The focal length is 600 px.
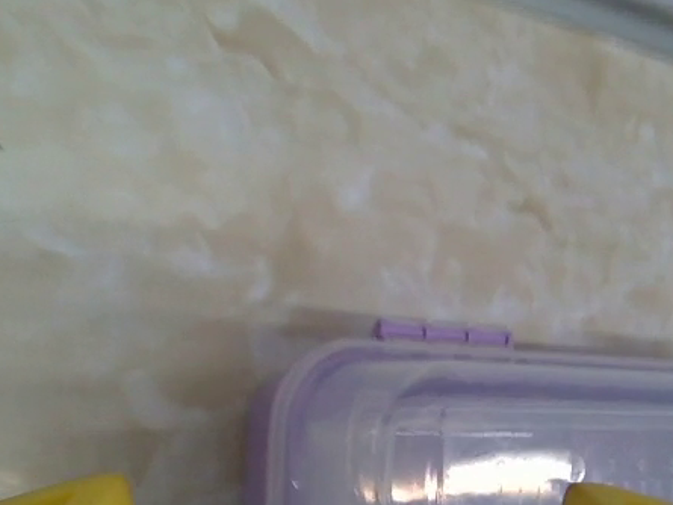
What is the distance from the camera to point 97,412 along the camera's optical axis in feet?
0.694

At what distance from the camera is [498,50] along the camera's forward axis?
1.040 ft

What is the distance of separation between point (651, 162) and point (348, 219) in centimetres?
19.5

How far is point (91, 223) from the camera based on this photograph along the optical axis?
0.225m

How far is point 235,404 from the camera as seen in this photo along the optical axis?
0.753ft

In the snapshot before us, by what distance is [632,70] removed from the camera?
1.155 ft

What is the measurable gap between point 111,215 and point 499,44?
8.48 inches

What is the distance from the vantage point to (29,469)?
0.656 ft

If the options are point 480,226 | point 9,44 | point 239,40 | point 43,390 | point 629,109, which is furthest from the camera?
point 629,109

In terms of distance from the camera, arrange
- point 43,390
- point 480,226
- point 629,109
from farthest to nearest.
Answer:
point 629,109, point 480,226, point 43,390

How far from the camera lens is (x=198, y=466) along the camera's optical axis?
0.220m

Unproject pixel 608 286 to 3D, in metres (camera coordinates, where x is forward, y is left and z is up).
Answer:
(0.310, -0.144, -0.018)

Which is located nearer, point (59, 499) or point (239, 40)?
point (59, 499)

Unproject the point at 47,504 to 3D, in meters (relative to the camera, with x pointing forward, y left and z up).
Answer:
(0.078, 0.039, -0.034)

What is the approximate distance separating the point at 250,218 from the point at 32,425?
0.111 m

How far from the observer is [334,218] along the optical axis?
262 mm

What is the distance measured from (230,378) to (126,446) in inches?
1.77

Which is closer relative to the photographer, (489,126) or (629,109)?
(489,126)

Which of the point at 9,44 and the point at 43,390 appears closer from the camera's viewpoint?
the point at 43,390

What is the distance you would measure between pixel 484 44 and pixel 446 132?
0.192ft

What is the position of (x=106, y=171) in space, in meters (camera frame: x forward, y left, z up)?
(0.232, 0.088, 0.031)

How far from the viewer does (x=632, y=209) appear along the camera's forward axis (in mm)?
328

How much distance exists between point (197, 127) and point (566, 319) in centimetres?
19.8
